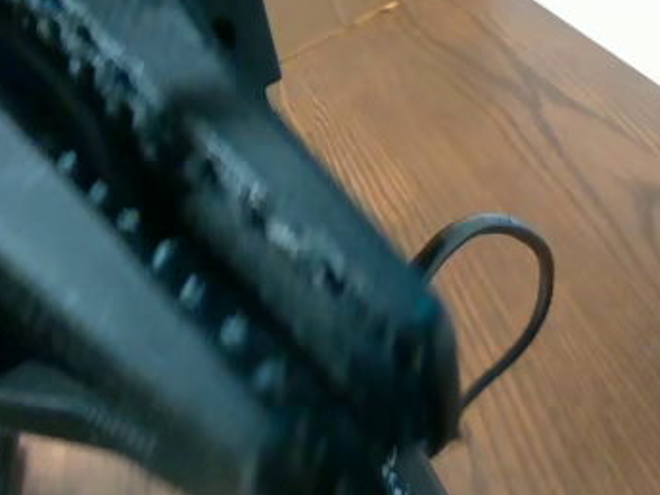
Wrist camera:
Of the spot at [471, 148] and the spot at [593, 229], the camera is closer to the spot at [593, 229].
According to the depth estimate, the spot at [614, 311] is 48 centimeters from the camera.
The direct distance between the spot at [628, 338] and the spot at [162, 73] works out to 48 centimeters.
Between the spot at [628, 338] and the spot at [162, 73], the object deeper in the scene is the spot at [628, 338].
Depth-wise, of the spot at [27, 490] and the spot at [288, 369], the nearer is the spot at [288, 369].
